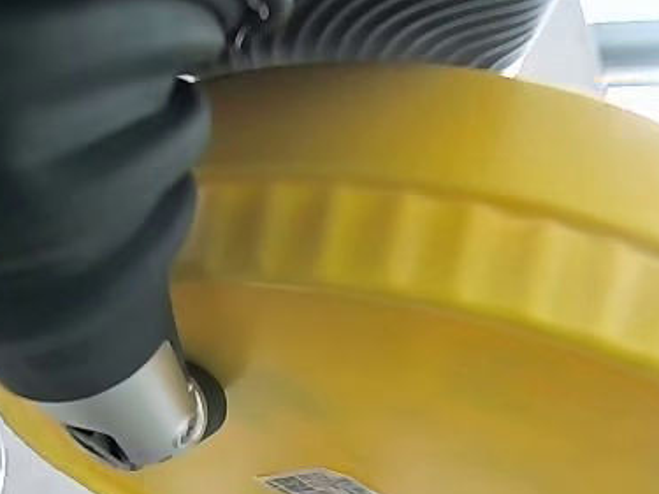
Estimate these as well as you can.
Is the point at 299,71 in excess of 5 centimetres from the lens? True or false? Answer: true
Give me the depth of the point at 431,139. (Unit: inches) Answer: Roughly 3.2 inches from the viewpoint.
